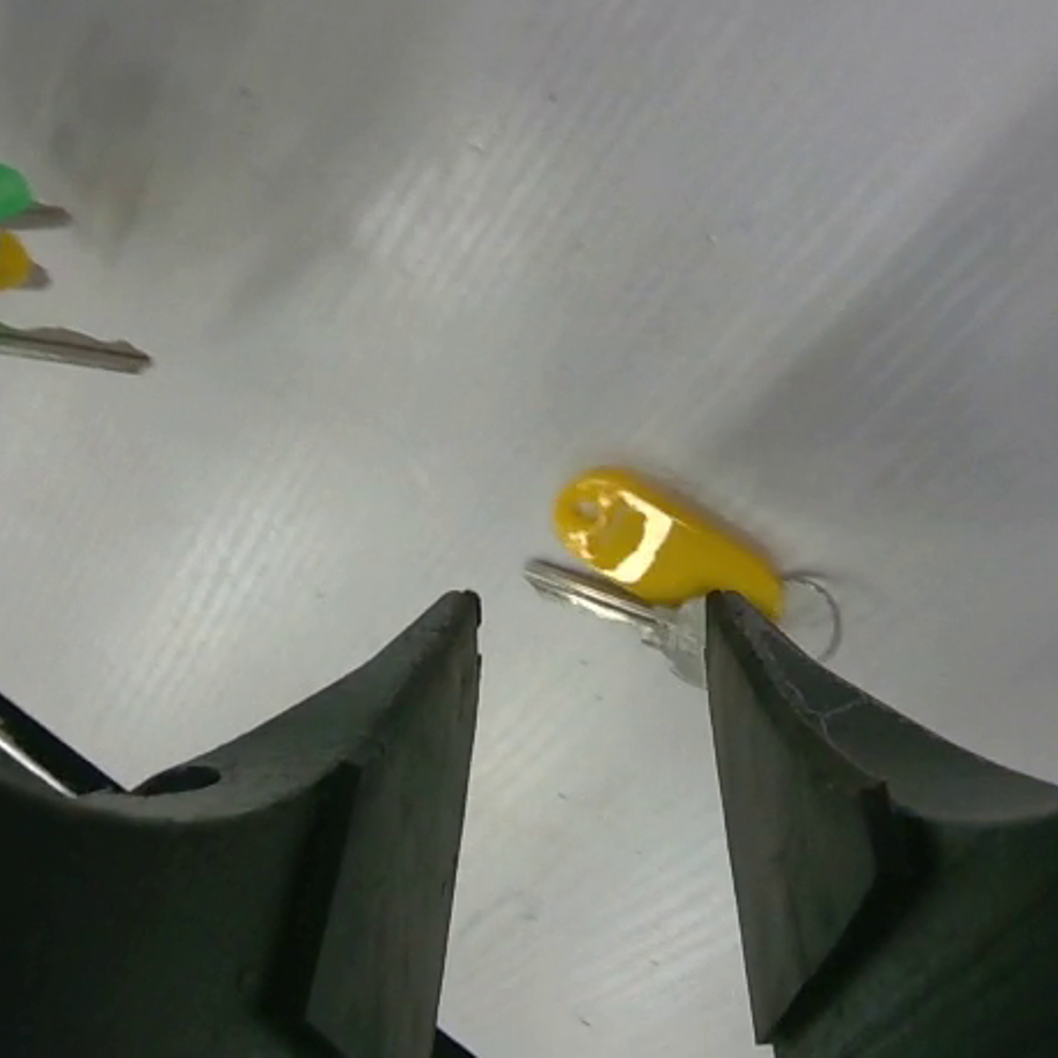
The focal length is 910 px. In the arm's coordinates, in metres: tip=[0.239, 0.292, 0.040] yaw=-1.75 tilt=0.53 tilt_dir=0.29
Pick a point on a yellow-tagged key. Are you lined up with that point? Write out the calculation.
Yellow-tagged key: pixel (628, 526)
Going straight down, the gripper lands at: (632, 530)
Error right in the picture ≈ -0.001 m
Error up in the picture ≈ 0.001 m
Picture right, in the arm's axes = (cos(yaw), sin(yaw)) = (cos(-1.75), sin(-1.75)) = (-0.178, -0.984)
Picture up, in the arm's axes = (-sin(yaw), cos(yaw)) = (0.984, -0.178)
Move = error right × picture right + error up × picture up = -0.001 × (-0.178, -0.984) + 0.001 × (0.984, -0.178) = (0.001, 0.001) m
Target = tip + move = (0.239, 0.292) + (0.001, 0.001) = (0.240, 0.293) m
Length of the move = √(0.001² + 0.001²) = 0.001 m
Lined up (within 0.02 m)? 0.001 < 0.02, so yes
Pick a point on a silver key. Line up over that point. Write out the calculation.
Silver key: pixel (674, 630)
Going straight down, the gripper lands at: (632, 530)
Error right in the picture ≈ 0.009 m
Error up in the picture ≈ -0.022 m
Picture right, in the arm's axes = (cos(yaw), sin(yaw)) = (cos(-1.75), sin(-1.75)) = (-0.178, -0.984)
Picture up, in the arm's axes = (-sin(yaw), cos(yaw)) = (0.984, -0.178)
Move = error right × picture right + error up × picture up = 0.009 × (-0.178, -0.984) + (-0.022) × (0.984, -0.178) = (-0.023, -0.005) m
Target = tip + move = (0.239, 0.292) + (-0.023, -0.005) = (0.216, 0.287) m
Length of the move = √((-0.023)² + (-0.005)²) = 0.024 m
Already lined up (within 0.02 m)? 0.024 ≥ 0.02, so no
